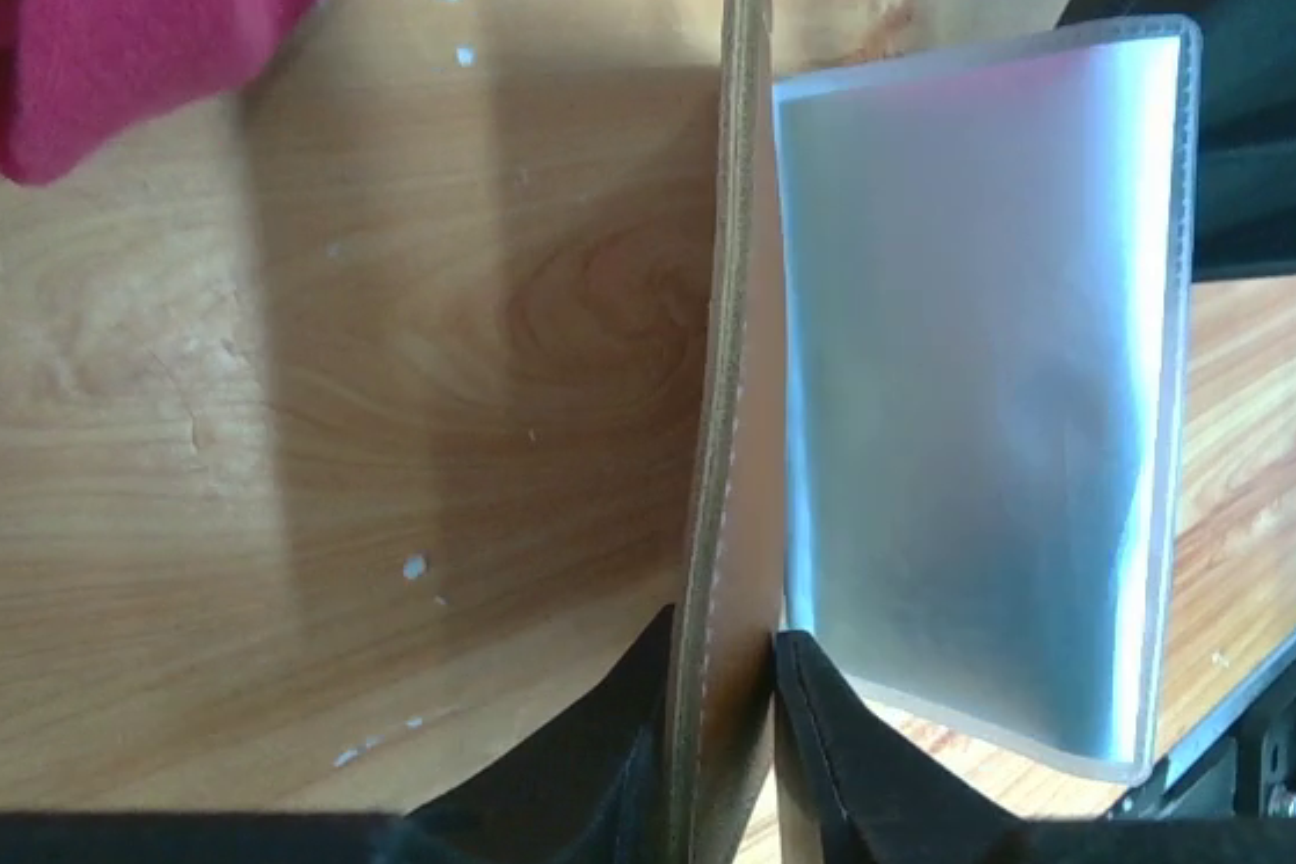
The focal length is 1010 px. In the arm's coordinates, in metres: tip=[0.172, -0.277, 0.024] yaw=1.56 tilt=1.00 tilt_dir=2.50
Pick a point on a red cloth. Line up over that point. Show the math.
Red cloth: pixel (59, 47)
Spot straight below the gripper: (655, 624)
Offset right in the image ~ -0.084 m
Offset up in the image ~ 0.062 m
Image right, in the arm's axes = (cos(yaw), sin(yaw)) = (cos(1.56), sin(1.56)) = (0.011, 1.000)
Image up, in the arm's axes = (-sin(yaw), cos(yaw)) = (-1.000, 0.011)
Move = offset right * image right + offset up * image up = -0.084 * (0.011, 1.000) + 0.062 * (-1.000, 0.011) = (-0.063, -0.083) m
Goal = tip + move = (0.172, -0.277) + (-0.063, -0.083) = (0.109, -0.360) m
Distance to move = sqrt((-0.063)**2 + (-0.083)**2) = 0.104 m
Lined up already (within 0.02 m)? 0.104 >= 0.02, so no
